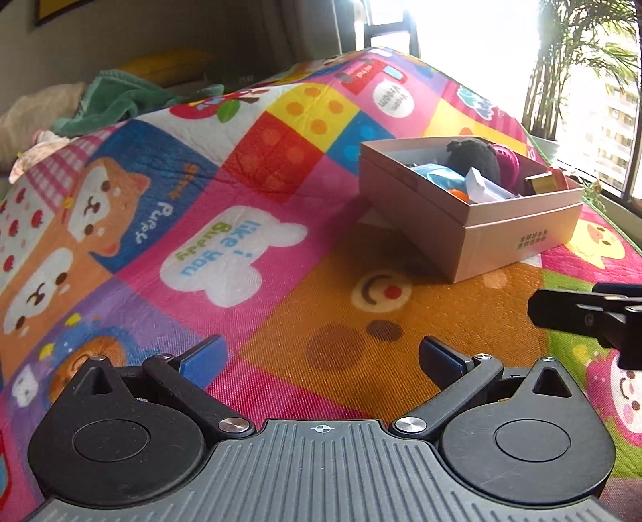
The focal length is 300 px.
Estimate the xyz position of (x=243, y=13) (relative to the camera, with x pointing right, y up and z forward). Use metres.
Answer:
(-0.268, 0.857, 0.722)

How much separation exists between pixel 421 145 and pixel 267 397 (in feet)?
1.145

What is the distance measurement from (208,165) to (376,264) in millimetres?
251

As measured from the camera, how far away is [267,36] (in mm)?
688

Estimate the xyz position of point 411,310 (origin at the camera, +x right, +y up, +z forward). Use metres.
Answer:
(0.065, -0.032, 0.210)

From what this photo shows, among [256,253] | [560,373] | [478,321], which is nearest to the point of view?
[560,373]

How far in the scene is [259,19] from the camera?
0.663m

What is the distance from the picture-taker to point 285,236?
30.6 centimetres

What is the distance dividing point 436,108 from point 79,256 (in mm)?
613

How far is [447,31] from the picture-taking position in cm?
179.3

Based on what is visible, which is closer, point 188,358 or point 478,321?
point 188,358

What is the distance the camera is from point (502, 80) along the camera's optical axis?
1.660 meters

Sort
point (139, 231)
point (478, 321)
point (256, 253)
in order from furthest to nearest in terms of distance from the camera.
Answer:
point (139, 231)
point (256, 253)
point (478, 321)

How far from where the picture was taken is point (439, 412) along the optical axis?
6.4 centimetres

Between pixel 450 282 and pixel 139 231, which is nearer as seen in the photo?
pixel 450 282

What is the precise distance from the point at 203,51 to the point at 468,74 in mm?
2153

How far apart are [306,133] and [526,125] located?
1.683 metres

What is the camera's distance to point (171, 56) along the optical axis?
0.683m

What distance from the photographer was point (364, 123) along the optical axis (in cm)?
40.0

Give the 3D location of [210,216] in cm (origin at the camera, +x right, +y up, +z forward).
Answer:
(-13.8, 6.0, 34.7)

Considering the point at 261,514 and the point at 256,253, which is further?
the point at 256,253

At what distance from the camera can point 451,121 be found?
463mm

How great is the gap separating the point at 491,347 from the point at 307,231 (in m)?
0.209
